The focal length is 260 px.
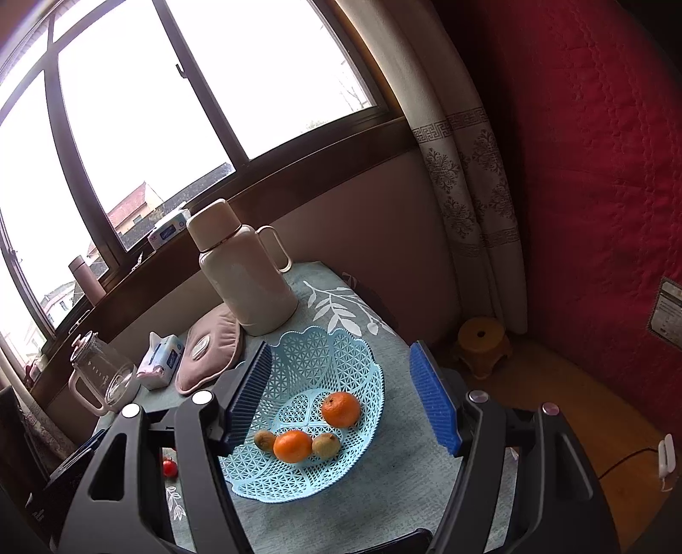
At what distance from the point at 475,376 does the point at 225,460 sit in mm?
987

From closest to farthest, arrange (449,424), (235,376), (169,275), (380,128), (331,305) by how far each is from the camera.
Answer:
(449,424)
(235,376)
(331,305)
(169,275)
(380,128)

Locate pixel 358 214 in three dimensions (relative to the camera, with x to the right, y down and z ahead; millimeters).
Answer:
(60, -195, 762)

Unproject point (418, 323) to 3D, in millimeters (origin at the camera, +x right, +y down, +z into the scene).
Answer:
(318, 174, 992)

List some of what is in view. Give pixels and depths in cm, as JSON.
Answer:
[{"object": "pale blue lattice basket", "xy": [341, 354], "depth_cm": 30.0}]

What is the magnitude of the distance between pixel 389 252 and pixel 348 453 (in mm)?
697

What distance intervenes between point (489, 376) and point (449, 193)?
0.716 metres

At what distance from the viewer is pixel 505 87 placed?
19.38 inches

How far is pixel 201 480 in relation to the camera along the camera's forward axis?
42 millimetres

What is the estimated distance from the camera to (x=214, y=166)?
701 millimetres

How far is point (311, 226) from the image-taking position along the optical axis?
2.372 ft

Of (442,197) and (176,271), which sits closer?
(176,271)

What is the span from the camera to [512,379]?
801 mm

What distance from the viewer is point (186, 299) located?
0.647m

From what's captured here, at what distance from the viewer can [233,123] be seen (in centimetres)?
65.7

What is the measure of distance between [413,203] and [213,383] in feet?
2.512

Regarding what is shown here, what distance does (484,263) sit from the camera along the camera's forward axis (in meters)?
0.807

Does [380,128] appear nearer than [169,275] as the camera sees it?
No
